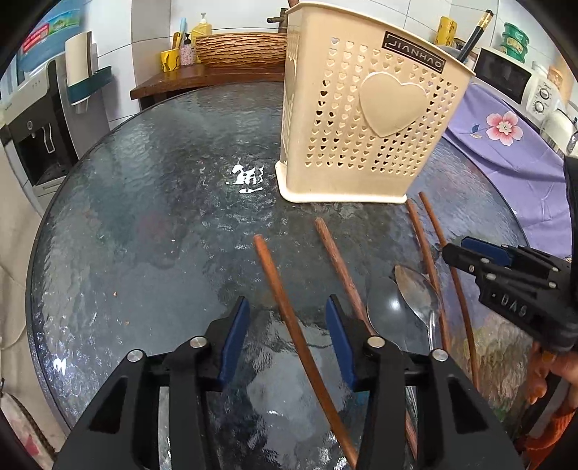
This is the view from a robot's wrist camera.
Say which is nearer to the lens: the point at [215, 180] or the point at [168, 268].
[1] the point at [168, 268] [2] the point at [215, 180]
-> [1]
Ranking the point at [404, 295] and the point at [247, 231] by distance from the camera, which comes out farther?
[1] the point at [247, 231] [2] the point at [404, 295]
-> [1]
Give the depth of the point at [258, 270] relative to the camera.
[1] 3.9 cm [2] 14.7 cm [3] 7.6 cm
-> [2]
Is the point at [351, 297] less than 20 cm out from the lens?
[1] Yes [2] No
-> [1]
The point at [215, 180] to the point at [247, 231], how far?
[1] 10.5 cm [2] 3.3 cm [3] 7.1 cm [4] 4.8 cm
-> [3]
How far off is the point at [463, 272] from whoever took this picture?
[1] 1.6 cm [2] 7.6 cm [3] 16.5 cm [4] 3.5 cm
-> [3]
